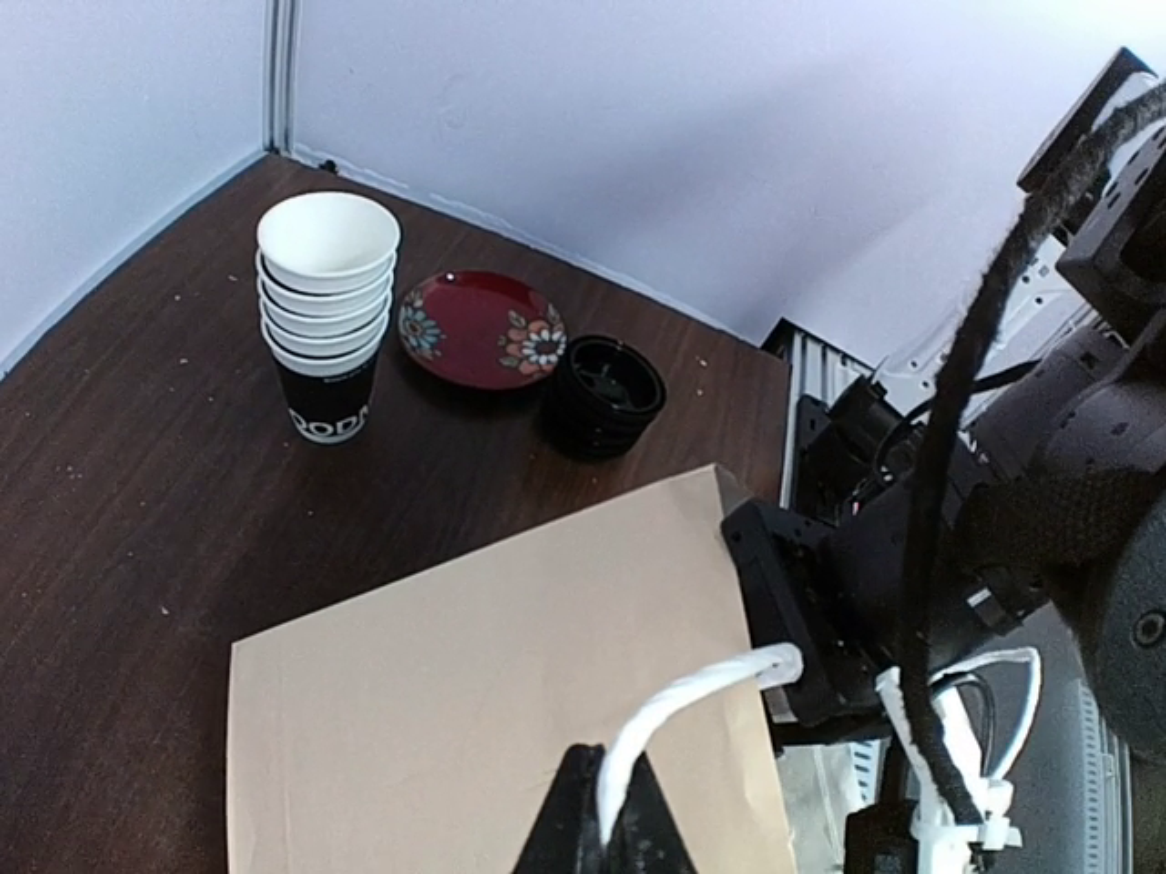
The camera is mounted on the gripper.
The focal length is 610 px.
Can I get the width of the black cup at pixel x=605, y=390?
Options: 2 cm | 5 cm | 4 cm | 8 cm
8 cm
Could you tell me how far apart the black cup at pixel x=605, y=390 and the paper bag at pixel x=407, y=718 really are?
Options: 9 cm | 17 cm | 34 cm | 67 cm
34 cm
